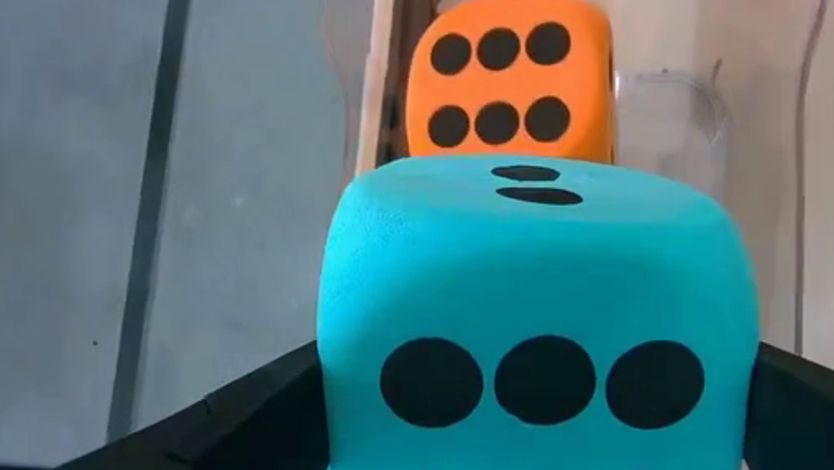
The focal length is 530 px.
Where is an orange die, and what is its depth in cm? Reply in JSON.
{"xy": [509, 92], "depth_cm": 19.7}
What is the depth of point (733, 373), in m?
0.088
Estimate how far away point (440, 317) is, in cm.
8.5
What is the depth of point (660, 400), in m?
0.088
